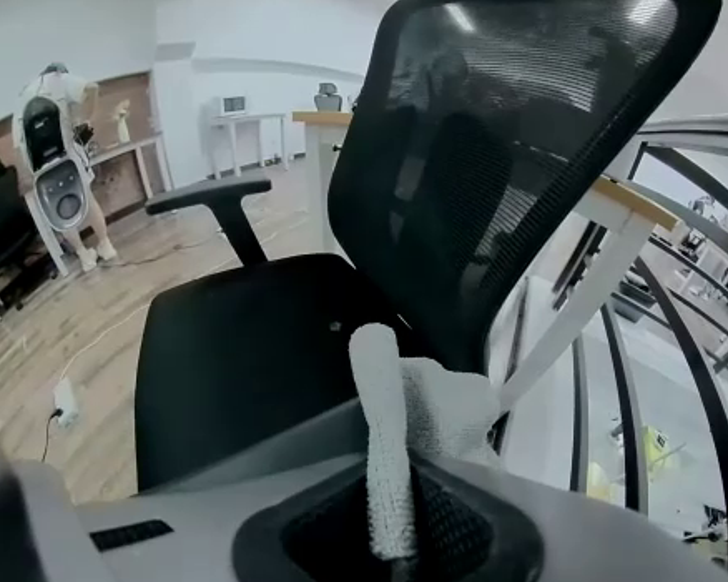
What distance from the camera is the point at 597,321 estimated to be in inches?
35.81

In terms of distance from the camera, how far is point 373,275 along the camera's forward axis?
1.494 ft

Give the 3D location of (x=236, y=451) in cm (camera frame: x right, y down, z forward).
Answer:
(-16.2, 18.9, 25.7)

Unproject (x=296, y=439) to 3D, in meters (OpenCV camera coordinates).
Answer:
(-0.087, 0.178, 0.272)

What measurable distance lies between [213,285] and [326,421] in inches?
14.75

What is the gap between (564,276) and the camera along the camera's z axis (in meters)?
1.069

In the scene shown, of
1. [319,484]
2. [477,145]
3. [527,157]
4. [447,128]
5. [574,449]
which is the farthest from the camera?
[574,449]

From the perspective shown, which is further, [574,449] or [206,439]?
[574,449]

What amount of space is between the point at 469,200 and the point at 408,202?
0.336ft

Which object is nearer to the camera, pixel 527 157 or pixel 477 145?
pixel 527 157

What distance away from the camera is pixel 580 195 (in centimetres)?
15.7

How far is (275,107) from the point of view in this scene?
3191 mm

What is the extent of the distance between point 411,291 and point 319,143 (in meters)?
0.469

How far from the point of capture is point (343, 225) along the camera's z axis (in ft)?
1.692

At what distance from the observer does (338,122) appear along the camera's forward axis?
20.10 inches

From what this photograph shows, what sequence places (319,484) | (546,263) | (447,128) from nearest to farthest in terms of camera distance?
(319,484) → (447,128) → (546,263)

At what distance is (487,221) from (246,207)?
93.18 inches

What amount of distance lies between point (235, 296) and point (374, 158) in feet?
1.161

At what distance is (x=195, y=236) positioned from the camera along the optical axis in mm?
1726

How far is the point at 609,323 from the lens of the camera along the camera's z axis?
494 mm

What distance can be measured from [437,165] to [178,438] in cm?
48.0

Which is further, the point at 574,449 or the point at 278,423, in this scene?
the point at 574,449

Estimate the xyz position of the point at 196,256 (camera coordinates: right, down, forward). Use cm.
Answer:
(-107.3, -24.1, 150.7)
